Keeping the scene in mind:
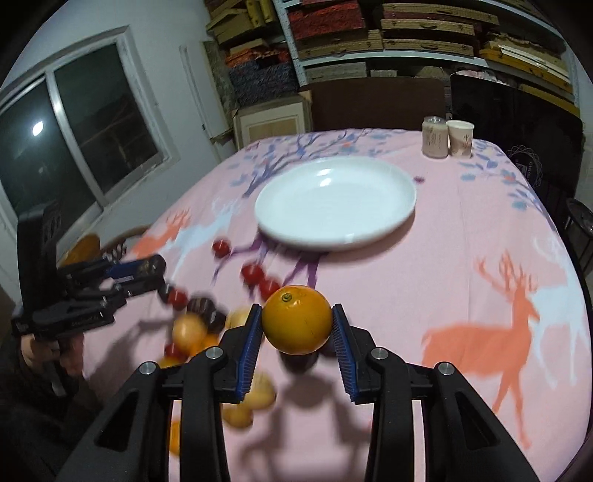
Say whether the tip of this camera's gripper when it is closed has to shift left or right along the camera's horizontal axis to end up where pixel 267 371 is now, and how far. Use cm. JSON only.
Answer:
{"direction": "left", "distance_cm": 3.2}

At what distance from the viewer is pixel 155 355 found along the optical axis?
23.6cm

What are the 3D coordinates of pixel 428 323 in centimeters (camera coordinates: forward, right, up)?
(19.4, 13.0, -7.0)

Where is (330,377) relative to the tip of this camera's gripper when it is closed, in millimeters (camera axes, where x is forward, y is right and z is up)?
(57, 29, -78)

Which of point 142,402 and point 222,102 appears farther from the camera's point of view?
point 222,102

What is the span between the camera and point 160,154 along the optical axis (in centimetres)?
125.3

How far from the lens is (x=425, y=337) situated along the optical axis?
0.609 feet

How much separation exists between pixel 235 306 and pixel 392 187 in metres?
0.307

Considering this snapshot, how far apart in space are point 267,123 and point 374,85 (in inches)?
30.44

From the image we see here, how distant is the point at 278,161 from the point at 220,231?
276 mm

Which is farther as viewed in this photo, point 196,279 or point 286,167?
point 286,167

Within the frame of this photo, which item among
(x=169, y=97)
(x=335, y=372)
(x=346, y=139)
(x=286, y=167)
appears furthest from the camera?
(x=169, y=97)

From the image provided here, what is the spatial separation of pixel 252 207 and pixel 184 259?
165 mm

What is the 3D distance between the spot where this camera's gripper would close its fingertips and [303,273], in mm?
158

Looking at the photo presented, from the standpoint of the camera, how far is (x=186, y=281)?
12.83 inches

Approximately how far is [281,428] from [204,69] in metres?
1.933

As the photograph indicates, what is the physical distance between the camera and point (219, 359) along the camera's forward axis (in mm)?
71

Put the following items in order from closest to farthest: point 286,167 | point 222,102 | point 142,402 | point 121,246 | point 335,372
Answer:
1. point 142,402
2. point 335,372
3. point 286,167
4. point 121,246
5. point 222,102

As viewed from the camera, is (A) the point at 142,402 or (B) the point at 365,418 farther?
(B) the point at 365,418

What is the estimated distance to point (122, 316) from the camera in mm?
298

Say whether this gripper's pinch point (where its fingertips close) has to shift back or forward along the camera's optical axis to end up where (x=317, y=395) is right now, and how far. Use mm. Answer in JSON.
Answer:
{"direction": "forward", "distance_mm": 46}

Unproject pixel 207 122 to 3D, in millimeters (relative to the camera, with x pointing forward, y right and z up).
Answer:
(1395, -671, 960)

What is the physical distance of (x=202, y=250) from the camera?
1.228 feet

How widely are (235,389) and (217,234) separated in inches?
14.63

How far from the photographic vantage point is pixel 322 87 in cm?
114.7

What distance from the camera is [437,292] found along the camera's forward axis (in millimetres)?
215

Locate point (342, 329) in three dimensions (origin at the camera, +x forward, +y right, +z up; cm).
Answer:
(9.4, 1.9, -3.3)
